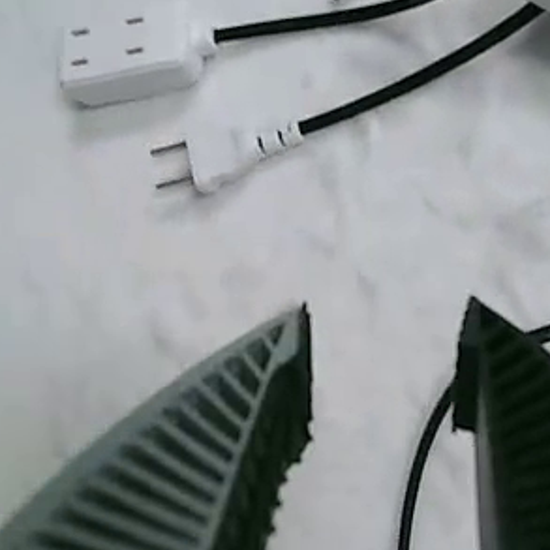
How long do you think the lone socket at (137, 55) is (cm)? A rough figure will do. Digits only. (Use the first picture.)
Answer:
6
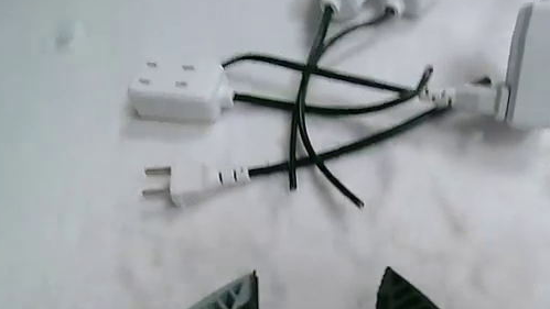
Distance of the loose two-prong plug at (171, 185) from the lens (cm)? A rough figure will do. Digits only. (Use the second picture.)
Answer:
24
